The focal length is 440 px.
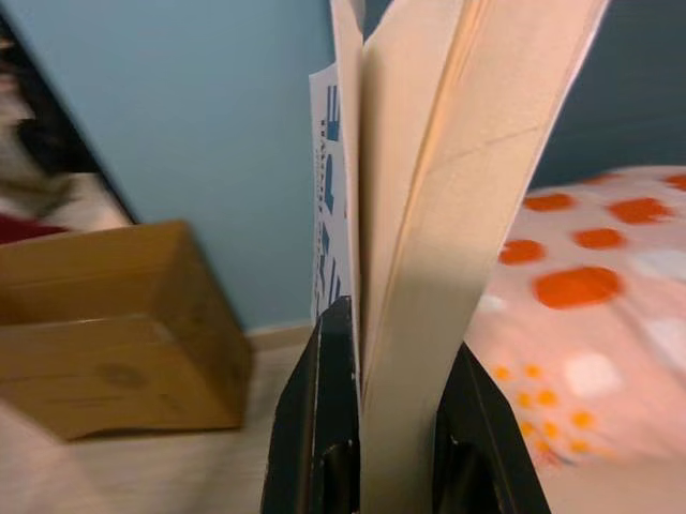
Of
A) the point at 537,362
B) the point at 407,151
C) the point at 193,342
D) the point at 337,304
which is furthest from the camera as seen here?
the point at 193,342

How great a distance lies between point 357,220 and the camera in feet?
0.250

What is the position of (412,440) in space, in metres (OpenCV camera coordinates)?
(0.010, 0.030, 0.068)

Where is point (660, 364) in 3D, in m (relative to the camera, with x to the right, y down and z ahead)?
(0.248, 0.092, 0.340)

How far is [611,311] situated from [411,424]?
0.371 meters

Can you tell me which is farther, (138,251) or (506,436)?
(138,251)

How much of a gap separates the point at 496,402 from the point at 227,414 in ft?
2.963

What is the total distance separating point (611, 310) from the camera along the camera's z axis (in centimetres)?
36.7

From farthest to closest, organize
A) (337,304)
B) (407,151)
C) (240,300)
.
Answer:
(240,300) > (337,304) > (407,151)

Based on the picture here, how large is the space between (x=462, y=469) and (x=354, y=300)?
30mm

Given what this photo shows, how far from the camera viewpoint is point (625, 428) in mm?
340

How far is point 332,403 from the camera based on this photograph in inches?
2.52

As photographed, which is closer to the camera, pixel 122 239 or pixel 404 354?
pixel 404 354

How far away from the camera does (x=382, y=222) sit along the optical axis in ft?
0.218

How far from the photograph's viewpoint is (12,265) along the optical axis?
83.1 centimetres

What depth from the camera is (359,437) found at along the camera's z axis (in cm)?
6.6

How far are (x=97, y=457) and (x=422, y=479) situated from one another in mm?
1080

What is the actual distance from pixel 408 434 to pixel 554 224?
1.495ft

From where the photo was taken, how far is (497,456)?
0.198 feet

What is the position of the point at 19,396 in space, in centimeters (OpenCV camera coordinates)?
(-63.7, 29.1, 83.6)

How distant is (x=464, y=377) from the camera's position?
0.072m

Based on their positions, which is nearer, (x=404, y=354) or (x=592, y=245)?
(x=404, y=354)

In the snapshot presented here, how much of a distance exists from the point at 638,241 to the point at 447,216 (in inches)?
17.63
